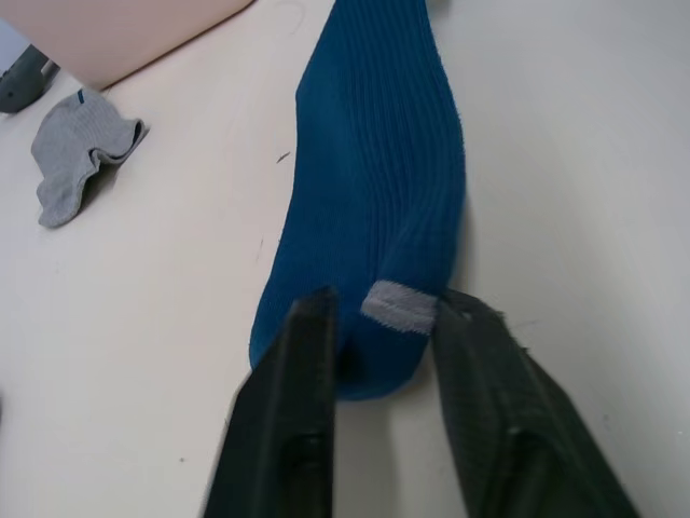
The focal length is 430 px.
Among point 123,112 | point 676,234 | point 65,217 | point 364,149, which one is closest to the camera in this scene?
point 676,234

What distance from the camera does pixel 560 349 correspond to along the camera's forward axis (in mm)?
92

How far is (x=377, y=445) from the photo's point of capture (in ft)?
0.315

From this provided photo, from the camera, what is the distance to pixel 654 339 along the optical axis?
85 millimetres

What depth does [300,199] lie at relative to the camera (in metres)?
0.147

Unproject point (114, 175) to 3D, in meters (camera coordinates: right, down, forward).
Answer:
(-0.146, -0.052, 0.275)

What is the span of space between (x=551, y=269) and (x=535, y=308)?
11mm

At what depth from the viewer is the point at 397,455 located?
0.093m

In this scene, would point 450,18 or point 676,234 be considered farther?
point 450,18

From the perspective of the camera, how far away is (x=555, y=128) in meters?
0.123

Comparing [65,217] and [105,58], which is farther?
[105,58]

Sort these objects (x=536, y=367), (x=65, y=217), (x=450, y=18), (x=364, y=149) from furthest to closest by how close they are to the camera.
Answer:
(x=65, y=217)
(x=450, y=18)
(x=364, y=149)
(x=536, y=367)

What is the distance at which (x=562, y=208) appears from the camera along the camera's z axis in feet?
0.358

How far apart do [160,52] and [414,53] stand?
0.308 metres

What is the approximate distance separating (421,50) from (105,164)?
251 millimetres

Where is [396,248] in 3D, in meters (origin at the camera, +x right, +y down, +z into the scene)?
(0.013, -0.002, 0.099)

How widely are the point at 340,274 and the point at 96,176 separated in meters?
0.248

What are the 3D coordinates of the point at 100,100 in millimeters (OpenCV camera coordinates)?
(-208, -135, 370)

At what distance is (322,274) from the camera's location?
120 millimetres

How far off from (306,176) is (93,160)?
187 mm

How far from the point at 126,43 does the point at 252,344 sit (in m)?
0.337

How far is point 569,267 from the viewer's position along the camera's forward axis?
101 mm
